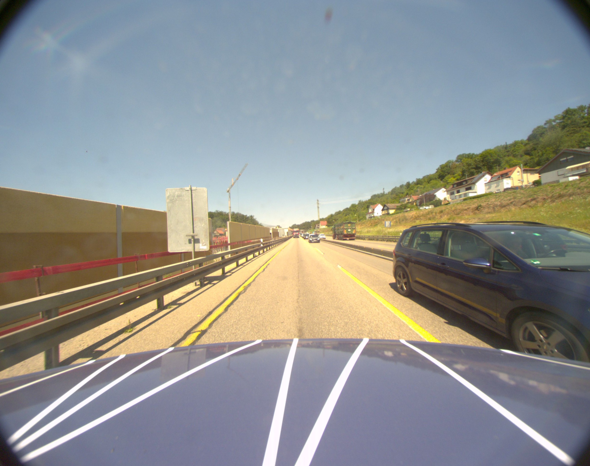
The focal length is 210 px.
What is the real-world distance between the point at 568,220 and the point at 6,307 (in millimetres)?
39931

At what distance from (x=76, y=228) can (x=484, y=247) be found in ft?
40.2

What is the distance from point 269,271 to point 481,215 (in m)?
57.7

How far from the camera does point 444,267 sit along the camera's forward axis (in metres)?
3.40

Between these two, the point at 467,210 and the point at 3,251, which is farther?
the point at 467,210

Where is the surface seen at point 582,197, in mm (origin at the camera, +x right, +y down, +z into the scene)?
(41983, -5509, 30361)

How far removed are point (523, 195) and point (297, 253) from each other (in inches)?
2124

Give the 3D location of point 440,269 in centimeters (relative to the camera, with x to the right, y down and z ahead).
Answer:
(245, 58, 352)

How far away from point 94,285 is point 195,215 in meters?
5.45

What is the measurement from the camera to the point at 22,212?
19.8 ft

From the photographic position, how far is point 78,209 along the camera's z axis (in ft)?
24.8

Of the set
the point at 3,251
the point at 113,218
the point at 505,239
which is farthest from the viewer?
the point at 113,218

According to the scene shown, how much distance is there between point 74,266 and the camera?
288 inches

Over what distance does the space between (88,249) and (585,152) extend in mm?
85972

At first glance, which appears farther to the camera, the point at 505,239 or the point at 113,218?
the point at 113,218

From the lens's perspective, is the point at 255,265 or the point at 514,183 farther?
the point at 514,183

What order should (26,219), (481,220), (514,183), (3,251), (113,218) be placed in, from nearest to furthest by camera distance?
(3,251) → (26,219) → (113,218) → (481,220) → (514,183)

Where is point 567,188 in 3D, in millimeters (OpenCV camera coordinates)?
(46654, -8059, 35611)

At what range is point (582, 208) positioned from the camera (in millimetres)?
26098

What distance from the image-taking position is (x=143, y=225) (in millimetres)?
10754

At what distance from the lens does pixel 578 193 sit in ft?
106

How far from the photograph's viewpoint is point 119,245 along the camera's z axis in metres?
9.23

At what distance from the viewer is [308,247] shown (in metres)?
23.2
